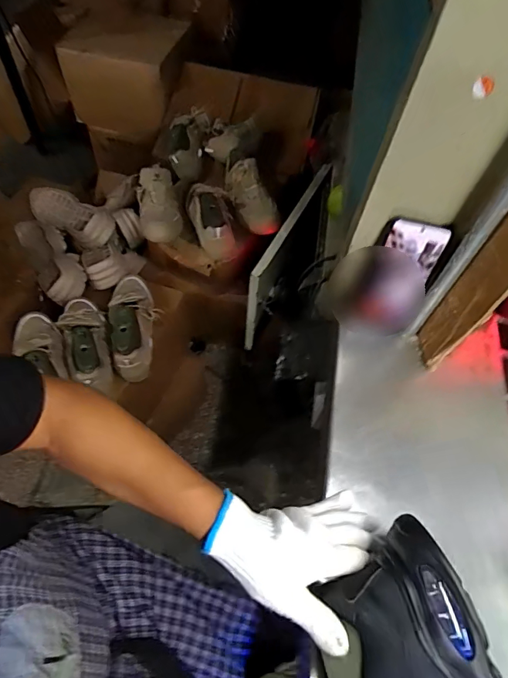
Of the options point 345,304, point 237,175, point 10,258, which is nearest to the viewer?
point 345,304

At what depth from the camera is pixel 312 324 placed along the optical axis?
2.769ft

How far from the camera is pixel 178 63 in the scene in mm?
1312

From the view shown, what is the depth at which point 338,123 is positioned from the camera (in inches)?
54.17

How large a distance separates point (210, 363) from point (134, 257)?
392 mm

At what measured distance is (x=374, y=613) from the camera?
1.242 feet

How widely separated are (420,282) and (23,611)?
55.8cm

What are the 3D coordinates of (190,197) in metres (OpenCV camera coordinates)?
(-0.157, -0.351, 1.083)

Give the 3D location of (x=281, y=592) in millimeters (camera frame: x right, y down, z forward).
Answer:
(25, 230, 396)

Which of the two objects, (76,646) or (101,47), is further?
(101,47)

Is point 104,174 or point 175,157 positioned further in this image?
point 104,174

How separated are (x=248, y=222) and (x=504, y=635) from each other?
2.924ft

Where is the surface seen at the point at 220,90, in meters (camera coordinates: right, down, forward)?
(-0.103, -0.760, 1.336)

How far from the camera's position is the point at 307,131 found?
4.499 feet

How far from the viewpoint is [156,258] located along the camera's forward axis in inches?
47.43

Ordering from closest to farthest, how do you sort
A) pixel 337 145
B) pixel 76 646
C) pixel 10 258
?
1. pixel 76 646
2. pixel 10 258
3. pixel 337 145

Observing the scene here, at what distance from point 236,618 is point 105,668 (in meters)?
0.182

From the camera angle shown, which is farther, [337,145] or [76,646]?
[337,145]

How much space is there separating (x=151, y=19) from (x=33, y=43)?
369mm

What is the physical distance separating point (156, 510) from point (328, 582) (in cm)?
17.9

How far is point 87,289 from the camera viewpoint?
41.32 inches

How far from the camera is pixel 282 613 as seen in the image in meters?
0.390

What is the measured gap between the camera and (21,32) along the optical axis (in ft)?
4.320
